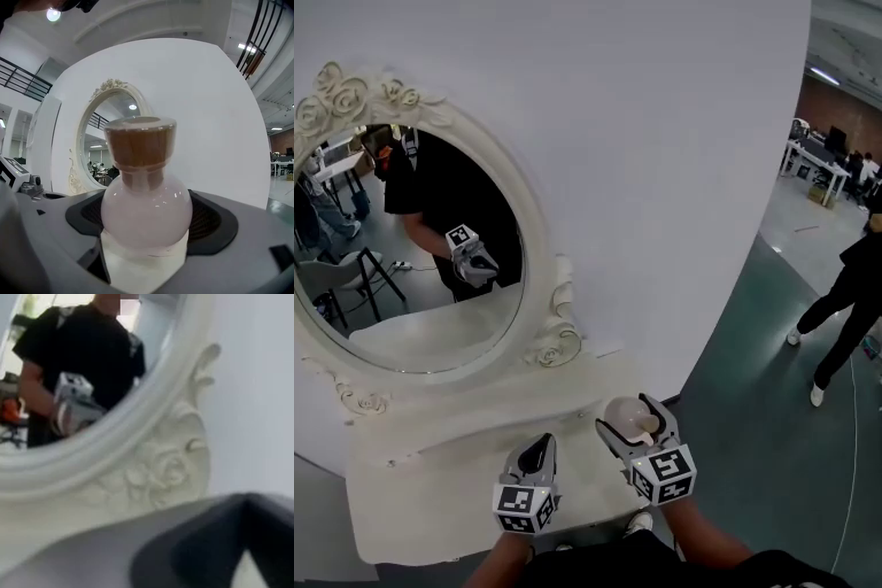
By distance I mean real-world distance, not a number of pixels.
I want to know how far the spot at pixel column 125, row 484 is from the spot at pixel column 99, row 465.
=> My estimate is 5.1 cm.
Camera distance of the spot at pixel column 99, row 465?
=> The spot at pixel column 99, row 465 sits about 29.3 cm away.
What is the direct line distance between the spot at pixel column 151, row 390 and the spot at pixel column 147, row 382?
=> It's about 1.4 cm.
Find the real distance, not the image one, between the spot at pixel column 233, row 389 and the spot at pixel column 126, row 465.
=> About 25.3 cm, straight-line.
